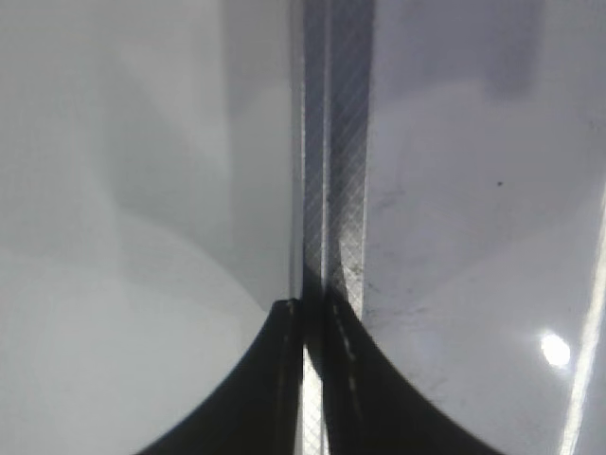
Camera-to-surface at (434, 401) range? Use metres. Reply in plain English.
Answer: The surface at (434, 401) sits about 0.122 m away.
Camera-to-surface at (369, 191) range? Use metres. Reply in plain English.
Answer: The surface at (369, 191) sits about 0.100 m away.
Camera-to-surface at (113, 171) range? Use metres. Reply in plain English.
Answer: The surface at (113, 171) sits about 0.097 m away.
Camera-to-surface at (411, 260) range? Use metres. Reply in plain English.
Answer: The surface at (411, 260) sits about 0.106 m away.
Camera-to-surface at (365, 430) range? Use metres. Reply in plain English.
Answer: The surface at (365, 430) sits about 0.066 m away.
